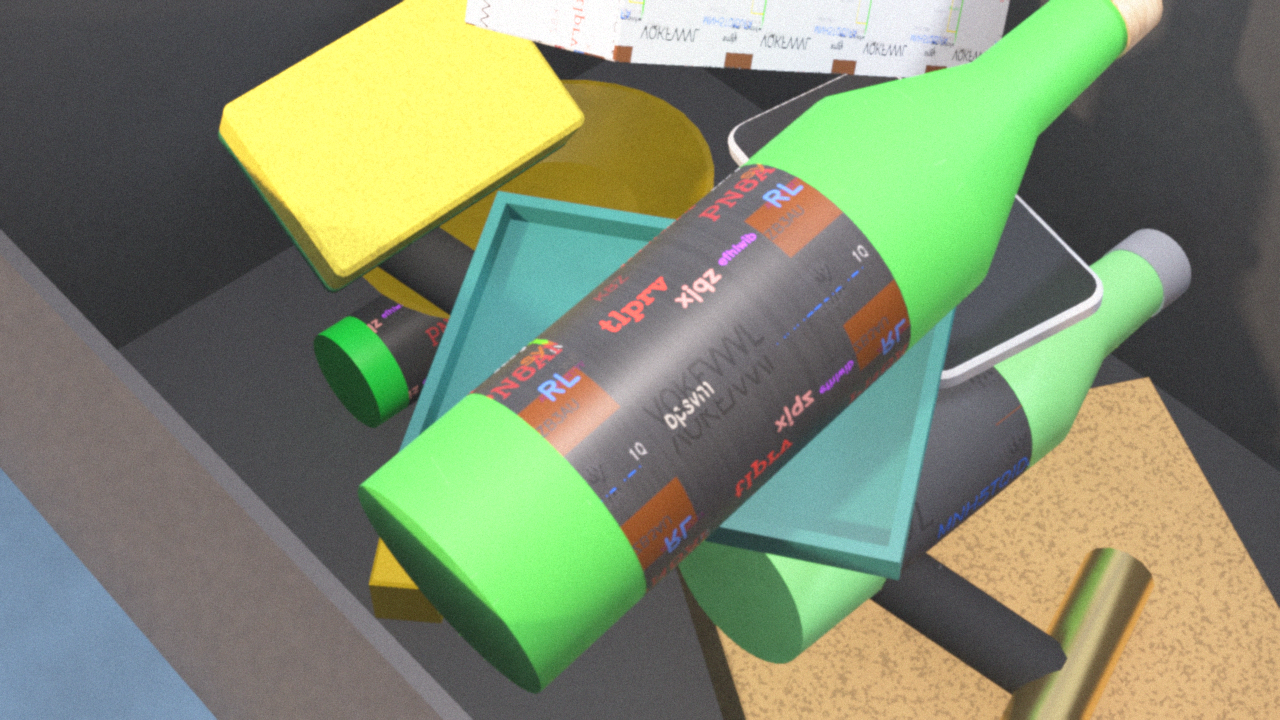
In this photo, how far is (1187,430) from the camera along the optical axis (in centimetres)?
75.5

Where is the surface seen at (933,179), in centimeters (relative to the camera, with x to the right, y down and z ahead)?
(8.5, -5.2, 51.0)

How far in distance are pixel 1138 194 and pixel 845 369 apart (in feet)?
0.880

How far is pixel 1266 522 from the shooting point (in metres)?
0.724

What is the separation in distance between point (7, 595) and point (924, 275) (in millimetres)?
401

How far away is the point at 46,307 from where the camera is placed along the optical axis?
0.508 m

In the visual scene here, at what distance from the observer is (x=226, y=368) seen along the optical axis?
0.771 meters

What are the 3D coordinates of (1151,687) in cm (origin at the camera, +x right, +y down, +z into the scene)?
(18.2, 11.7, 62.7)

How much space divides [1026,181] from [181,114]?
36.0 centimetres

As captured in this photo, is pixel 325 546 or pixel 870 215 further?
pixel 325 546

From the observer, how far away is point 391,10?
2.030ft

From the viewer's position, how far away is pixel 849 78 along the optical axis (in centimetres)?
68.4

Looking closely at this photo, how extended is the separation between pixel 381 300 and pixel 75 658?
188mm

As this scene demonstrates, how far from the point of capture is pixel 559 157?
0.784 metres

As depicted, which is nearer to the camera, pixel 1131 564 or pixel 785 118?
pixel 1131 564

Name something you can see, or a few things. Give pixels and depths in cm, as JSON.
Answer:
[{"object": "sponge", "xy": [395, 133], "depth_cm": 60.9}]

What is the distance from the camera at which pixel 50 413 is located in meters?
0.590

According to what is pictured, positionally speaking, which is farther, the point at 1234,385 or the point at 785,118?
the point at 1234,385
